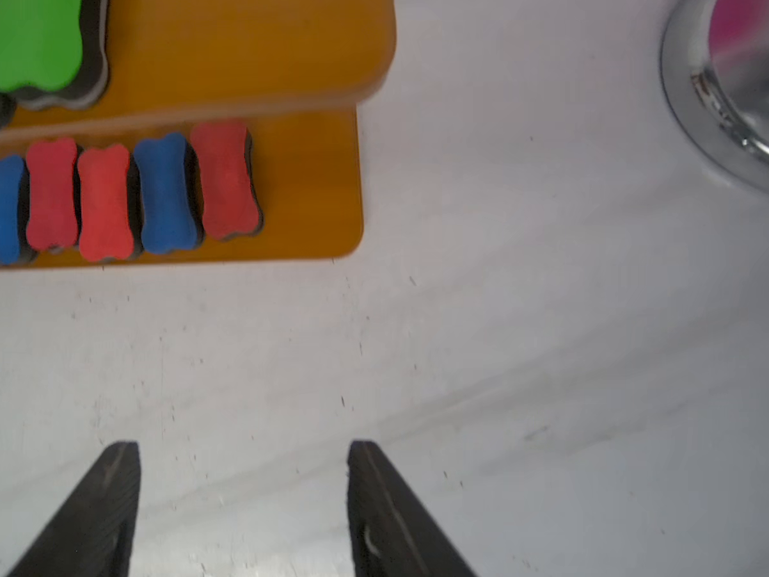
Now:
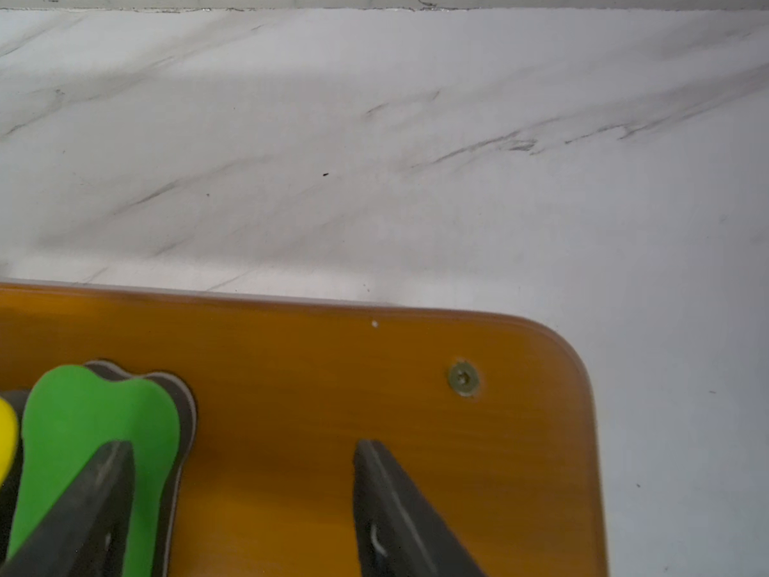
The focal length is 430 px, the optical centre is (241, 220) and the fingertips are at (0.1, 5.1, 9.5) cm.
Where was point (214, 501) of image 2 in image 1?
out of view
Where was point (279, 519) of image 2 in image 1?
out of view
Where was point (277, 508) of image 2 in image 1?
out of view
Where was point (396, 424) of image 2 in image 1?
out of view
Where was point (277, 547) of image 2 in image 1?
[178, 9]
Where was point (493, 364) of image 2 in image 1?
out of view
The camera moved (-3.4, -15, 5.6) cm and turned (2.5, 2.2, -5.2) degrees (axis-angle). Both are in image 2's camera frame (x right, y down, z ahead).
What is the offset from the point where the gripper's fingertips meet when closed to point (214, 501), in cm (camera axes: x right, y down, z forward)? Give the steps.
In image 1: out of view, so can't triangulate
Depth ~ 11.4 cm
Right of the camera ~ -0.7 cm
Down from the camera ~ 7.0 cm
Offset = (right, down, depth) - fingertips = (-0.7, 7.0, 11.4) - (0.1, 5.1, 9.5) = (-0.8, 1.9, 1.9) cm
Between the fingers? no
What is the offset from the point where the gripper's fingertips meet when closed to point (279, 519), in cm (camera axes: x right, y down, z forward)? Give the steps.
In image 1: out of view, so can't triangulate
Depth ~ 11.1 cm
Right of the camera ~ 1.0 cm
Down from the camera ~ 7.2 cm
Offset = (right, down, depth) - fingertips = (1.0, 7.2, 11.1) - (0.1, 5.1, 9.5) = (0.9, 2.1, 1.6) cm
Between the fingers? no
